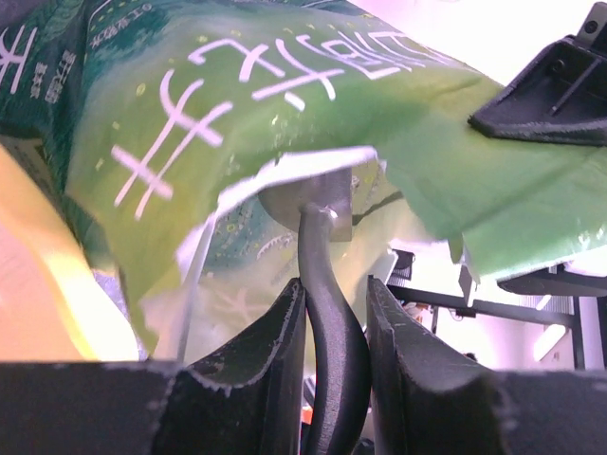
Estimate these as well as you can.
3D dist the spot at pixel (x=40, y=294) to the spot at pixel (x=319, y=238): 15.9 centimeters
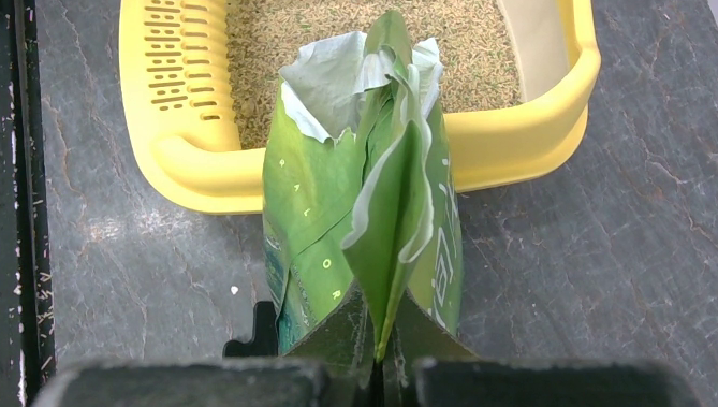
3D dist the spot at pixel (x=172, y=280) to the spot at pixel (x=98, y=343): 7.7 centimeters
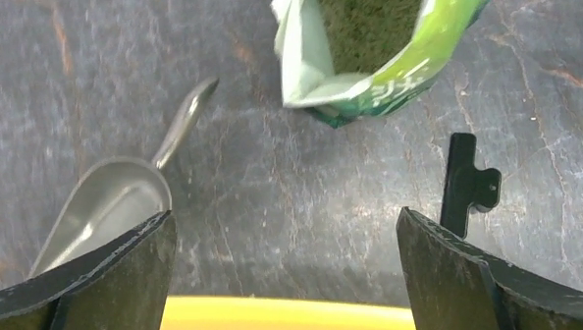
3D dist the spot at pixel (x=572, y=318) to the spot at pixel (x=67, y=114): 42.4 centimeters
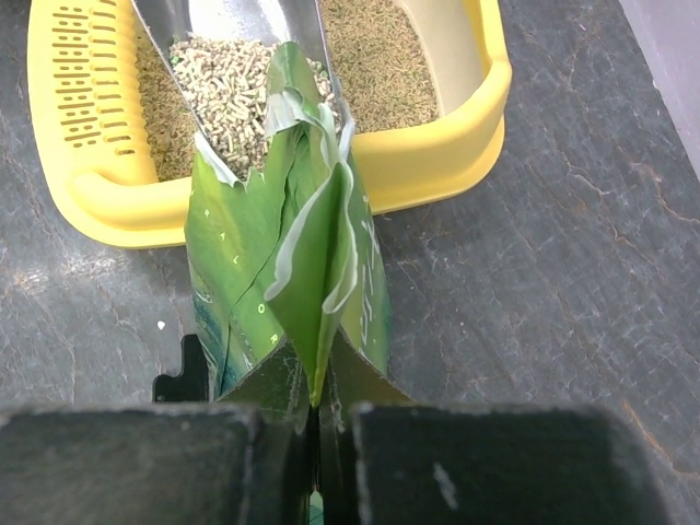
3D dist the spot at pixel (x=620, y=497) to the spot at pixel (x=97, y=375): 43.0 centimeters
